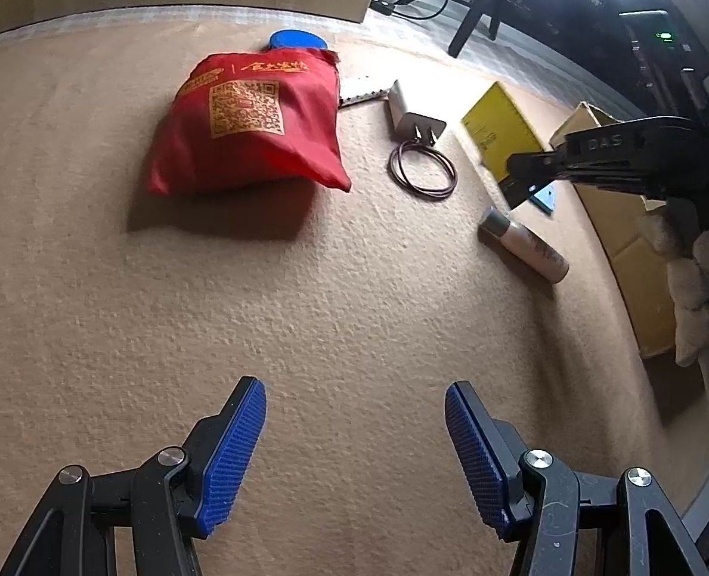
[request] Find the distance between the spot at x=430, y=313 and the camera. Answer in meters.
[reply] 0.19 meters
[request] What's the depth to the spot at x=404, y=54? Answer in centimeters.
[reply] 31 centimeters
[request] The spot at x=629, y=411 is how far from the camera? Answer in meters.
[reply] 0.22 meters
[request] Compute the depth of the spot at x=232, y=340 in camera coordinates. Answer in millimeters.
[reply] 155 millimeters
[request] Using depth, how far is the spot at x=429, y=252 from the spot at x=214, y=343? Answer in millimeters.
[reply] 129 millimeters
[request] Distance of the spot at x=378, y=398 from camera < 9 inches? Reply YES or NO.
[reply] YES
